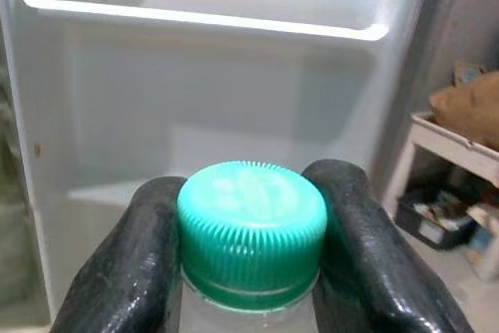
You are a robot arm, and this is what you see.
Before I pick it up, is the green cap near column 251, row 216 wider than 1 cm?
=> Yes
